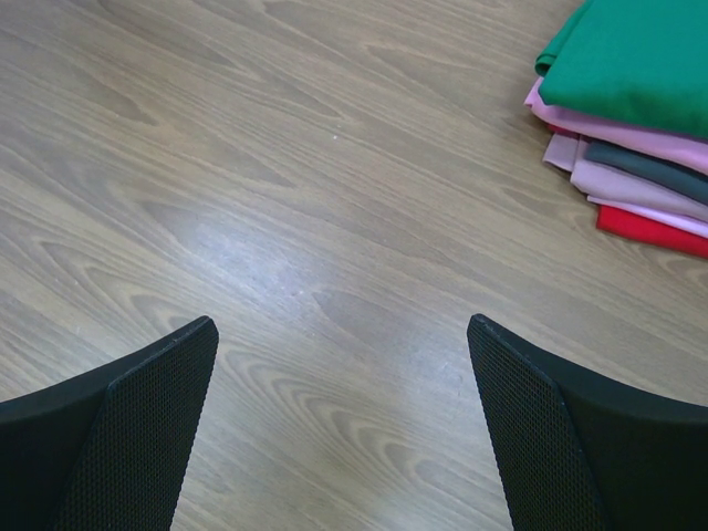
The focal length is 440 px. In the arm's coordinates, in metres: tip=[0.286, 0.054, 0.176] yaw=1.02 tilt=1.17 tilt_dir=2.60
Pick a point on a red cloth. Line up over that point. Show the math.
Red cloth: pixel (617, 221)
Going straight down, the gripper lands at: (355, 364)
Gap right in the picture ~ 0.194 m
Gap up in the picture ~ 0.098 m
Picture right, in the arm's axes = (cos(yaw), sin(yaw)) = (cos(1.02), sin(1.02)) = (0.523, 0.852)
Picture up, in the arm's axes = (-sin(yaw), cos(yaw)) = (-0.852, 0.523)
Move = gap right * picture right + gap up * picture up = 0.194 * (0.523, 0.852) + 0.098 * (-0.852, 0.523) = (0.018, 0.217) m
Target = tip + move = (0.286, 0.054) + (0.018, 0.217) = (0.304, 0.271) m
Distance to move = sqrt(0.018**2 + 0.217**2) = 0.218 m
Lined up before the move (within 0.02 m)? 0.218 >= 0.02, so no
